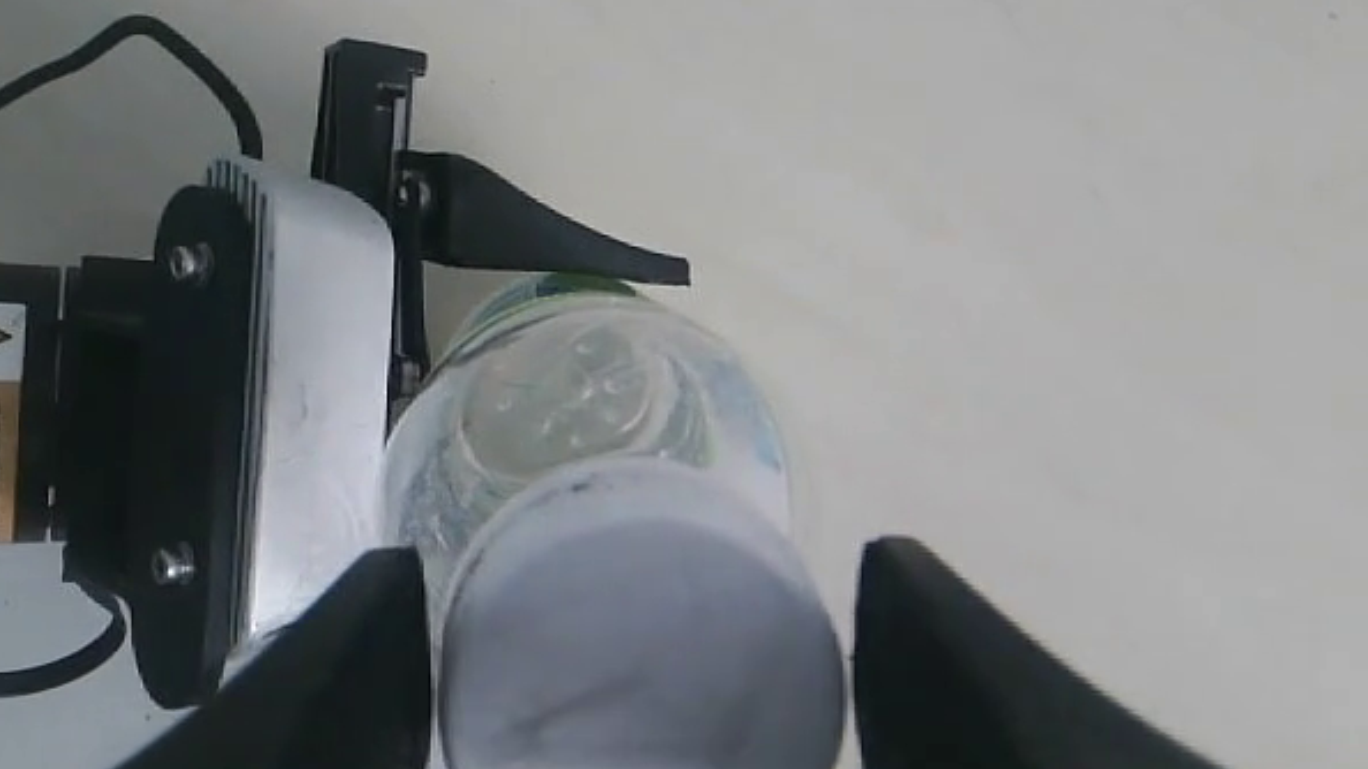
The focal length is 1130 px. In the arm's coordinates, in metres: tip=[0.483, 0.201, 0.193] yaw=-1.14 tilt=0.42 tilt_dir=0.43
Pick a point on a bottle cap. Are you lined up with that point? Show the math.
Bottle cap: at (643, 694)
Spot straight below the gripper: (642, 632)
Error right in the image ~ 0.000 m
Error up in the image ~ -0.001 m
Image right, in the arm's axes = (cos(yaw), sin(yaw)) = (cos(-1.14), sin(-1.14)) = (0.418, -0.909)
Image up, in the arm's axes = (-sin(yaw), cos(yaw)) = (0.909, 0.418)
Move = error right * image right + error up * image up = 0.000 * (0.418, -0.909) + (-0.001) * (0.909, 0.418) = (-0.001, 0.000) m
New position = tip + move = (0.483, 0.201) + (-0.001, 0.000) = (0.482, 0.201) m
Length of the move = sqrt((-0.001)**2 + 0.000**2) = 0.001 m
Lined up (within 0.02 m)? 0.001 < 0.02, so yes
